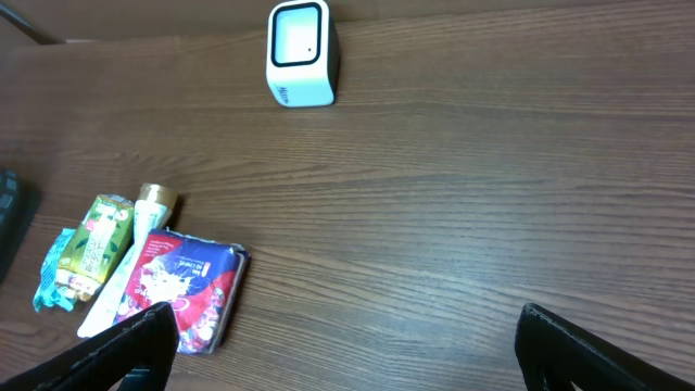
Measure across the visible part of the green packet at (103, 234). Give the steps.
Physical size ≈ 14.3 cm
Edges: (66, 294), (126, 200)
Size in the image = √((126 - 66)² + (294 - 200)²) = 112 px
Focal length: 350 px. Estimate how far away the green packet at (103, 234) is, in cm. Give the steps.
Distance = focal length · physical size / size in the image = 350 · 14.3 / 112 = 44.7 cm
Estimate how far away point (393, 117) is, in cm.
47.2
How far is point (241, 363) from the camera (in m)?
0.41
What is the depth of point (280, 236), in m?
0.45
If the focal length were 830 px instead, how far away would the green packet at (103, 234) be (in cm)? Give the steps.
Distance = focal length · physical size / size in the image = 830 · 14.3 / 112 = 106.0 cm
